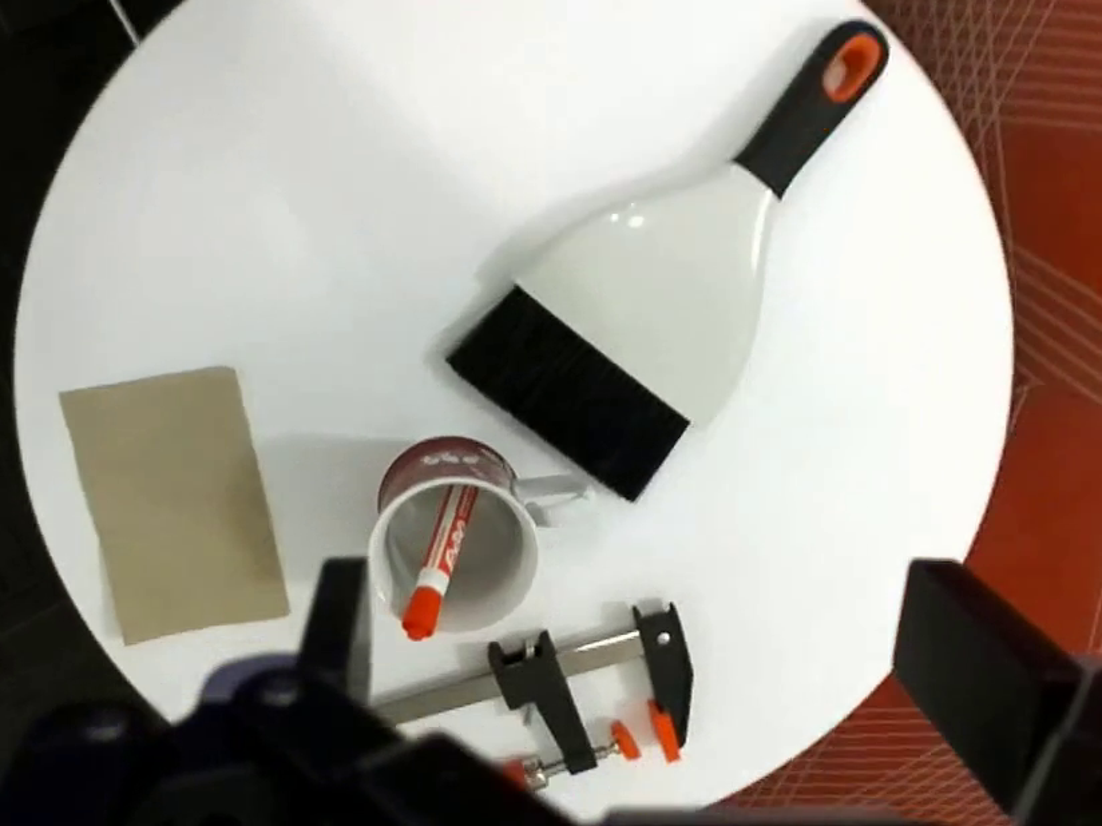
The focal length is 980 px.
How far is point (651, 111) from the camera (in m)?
0.549
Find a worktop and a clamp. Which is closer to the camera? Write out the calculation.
Worktop: at (185, 267), depth ≈ 56.0 cm
Clamp: at (553, 695), depth ≈ 63.7 cm
Compare the depths: 56.0 < 63.7
Closer: worktop
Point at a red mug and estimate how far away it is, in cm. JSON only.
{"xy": [446, 461], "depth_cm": 54.8}
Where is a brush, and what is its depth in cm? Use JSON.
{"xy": [570, 388], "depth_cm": 58.1}
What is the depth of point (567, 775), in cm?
67.8
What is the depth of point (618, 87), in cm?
54.4
